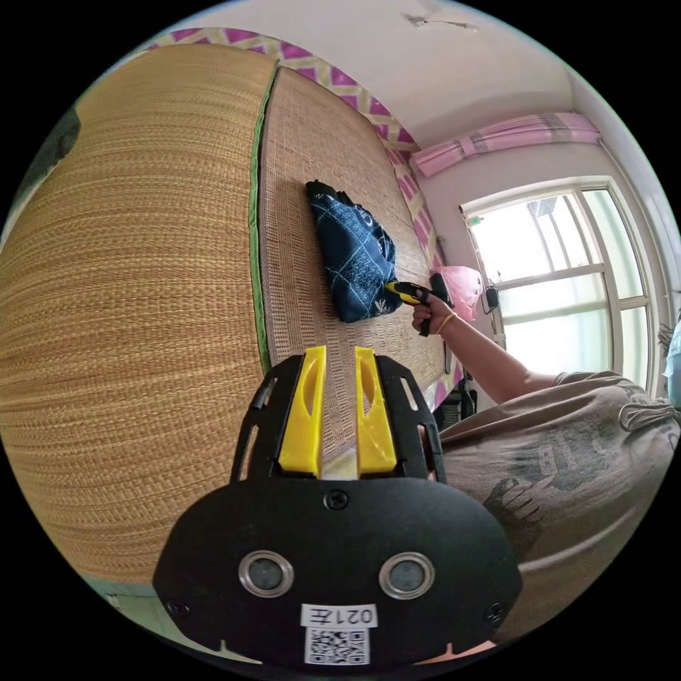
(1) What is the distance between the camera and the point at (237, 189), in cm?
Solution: 30.7cm, roughly.
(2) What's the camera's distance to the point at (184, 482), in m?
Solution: Maybe 0.203m.
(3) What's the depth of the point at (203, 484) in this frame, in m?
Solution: 0.224m.
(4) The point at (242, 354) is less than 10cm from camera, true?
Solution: No.
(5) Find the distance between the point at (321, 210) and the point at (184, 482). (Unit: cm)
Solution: ~62.8cm
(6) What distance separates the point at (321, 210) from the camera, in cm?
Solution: I'd estimate 43.9cm.
